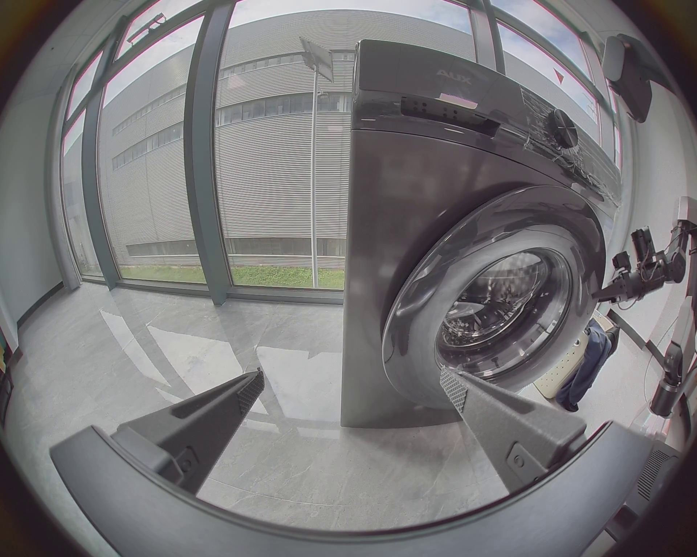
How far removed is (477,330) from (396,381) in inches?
9.21

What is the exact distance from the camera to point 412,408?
41.4 centimetres

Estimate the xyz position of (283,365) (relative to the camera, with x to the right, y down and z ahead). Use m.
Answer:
(-0.262, 0.358, 0.706)

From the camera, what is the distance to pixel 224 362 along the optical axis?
2.229 feet

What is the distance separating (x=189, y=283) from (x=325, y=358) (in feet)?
3.85

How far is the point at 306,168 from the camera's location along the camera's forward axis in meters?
0.83

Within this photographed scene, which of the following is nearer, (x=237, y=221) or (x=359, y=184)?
(x=359, y=184)

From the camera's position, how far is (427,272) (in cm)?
20.5

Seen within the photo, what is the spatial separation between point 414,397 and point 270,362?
1.995 feet

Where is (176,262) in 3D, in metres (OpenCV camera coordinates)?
(-1.215, -0.113, 1.056)

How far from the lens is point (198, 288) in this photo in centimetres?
109.8

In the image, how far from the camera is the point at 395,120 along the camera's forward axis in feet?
0.52

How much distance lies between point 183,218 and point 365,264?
4.254ft

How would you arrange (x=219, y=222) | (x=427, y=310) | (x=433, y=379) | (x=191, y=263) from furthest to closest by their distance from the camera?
(x=191, y=263), (x=219, y=222), (x=433, y=379), (x=427, y=310)

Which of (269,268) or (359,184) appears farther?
(269,268)

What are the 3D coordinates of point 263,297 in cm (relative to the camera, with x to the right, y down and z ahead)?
(-51.4, 12.3, 109.7)

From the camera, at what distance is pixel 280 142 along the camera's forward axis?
766 millimetres

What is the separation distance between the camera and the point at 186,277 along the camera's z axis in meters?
1.11

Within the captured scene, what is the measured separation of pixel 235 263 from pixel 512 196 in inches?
50.05

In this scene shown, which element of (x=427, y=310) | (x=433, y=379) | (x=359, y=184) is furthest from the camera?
(x=433, y=379)

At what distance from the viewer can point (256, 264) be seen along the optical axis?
1.08 meters

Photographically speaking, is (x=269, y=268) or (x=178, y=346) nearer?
(x=178, y=346)

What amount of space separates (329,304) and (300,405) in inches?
24.06
